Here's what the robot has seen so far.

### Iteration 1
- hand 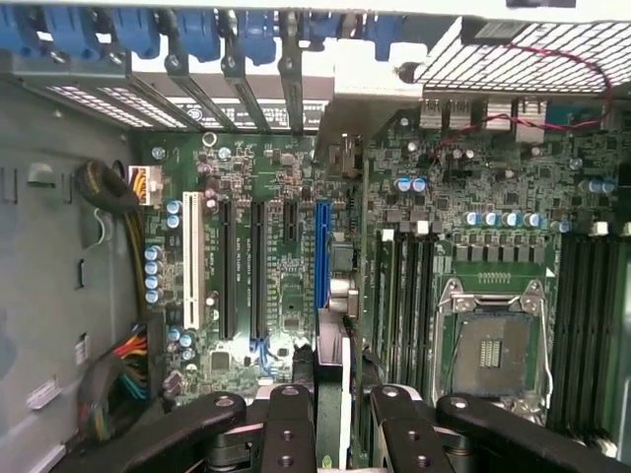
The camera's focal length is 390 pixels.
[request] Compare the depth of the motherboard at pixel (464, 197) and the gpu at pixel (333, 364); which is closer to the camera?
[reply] The gpu.
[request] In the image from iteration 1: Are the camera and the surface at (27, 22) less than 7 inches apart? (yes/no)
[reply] Yes.
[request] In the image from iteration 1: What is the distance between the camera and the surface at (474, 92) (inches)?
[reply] 8.3 inches.

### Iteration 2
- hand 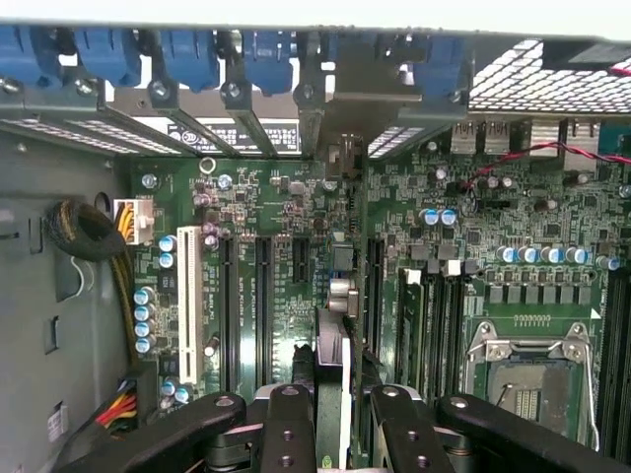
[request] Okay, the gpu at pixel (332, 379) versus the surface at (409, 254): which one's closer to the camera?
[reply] The gpu at pixel (332, 379).
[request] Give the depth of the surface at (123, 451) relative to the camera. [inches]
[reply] 3.1 inches.
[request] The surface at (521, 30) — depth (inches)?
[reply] 2.6 inches.
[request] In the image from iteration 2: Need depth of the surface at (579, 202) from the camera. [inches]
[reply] 8.7 inches.
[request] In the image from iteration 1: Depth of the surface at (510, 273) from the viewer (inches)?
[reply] 10.2 inches.
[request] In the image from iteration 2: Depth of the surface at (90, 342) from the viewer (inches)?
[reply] 7.4 inches.
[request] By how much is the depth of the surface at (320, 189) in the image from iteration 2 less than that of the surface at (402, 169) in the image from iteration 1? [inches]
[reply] 1.3 inches.
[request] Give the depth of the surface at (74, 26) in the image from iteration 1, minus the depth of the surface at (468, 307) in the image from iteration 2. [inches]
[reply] -4.0 inches.
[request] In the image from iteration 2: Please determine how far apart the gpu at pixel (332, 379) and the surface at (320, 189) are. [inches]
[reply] 4.6 inches.
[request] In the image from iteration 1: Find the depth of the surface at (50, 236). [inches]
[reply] 6.8 inches.
